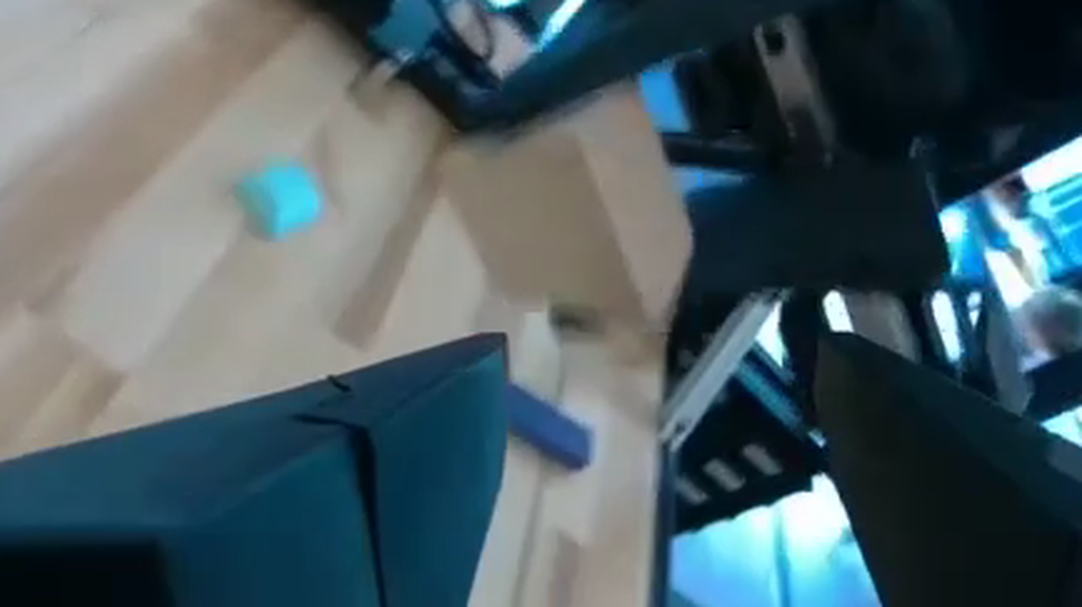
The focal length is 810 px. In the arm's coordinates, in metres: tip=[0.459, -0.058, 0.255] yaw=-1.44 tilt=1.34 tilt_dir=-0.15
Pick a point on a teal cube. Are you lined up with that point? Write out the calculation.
Teal cube: at (278, 193)
Where the gripper would land, going straight down: below the image
Error right in the image ≈ 0.017 m
Error up in the image ≈ 0.251 m
Image right, in the arm's axes = (cos(yaw), sin(yaw)) = (cos(-1.44), sin(-1.44)) = (0.130, -0.991)
Image up, in the arm's axes = (-sin(yaw), cos(yaw)) = (0.991, 0.130)
Move = error right × image right + error up × image up = 0.017 × (0.130, -0.991) + 0.251 × (0.991, 0.130) = (0.251, 0.016) m
Goal = tip + move = (0.459, -0.058) + (0.251, 0.016) = (0.710, -0.042) m
Distance to move = √(0.251² + 0.016²) = 0.252 m
Lined up (within 0.02 m)? 0.252 ≥ 0.02, so no
